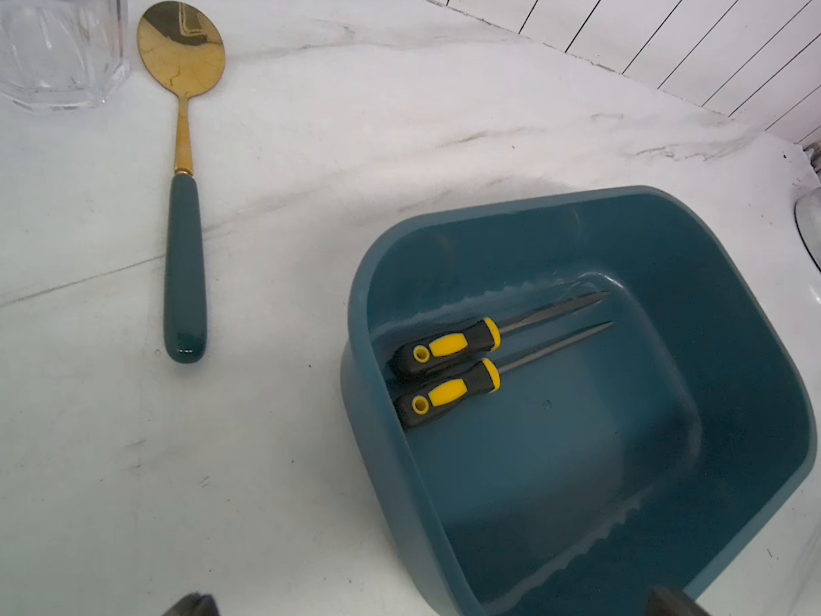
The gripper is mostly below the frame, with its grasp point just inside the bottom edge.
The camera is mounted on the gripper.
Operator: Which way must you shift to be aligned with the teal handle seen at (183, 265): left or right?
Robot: left
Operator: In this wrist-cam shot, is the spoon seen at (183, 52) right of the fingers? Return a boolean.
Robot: false
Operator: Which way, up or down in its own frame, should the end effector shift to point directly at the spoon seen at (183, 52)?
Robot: up
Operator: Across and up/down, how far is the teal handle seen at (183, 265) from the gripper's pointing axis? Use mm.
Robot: left: 99 mm, up: 33 mm
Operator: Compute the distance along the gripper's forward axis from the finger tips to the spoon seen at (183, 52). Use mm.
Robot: 202 mm
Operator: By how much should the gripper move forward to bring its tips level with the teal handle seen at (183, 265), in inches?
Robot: 4.9 in
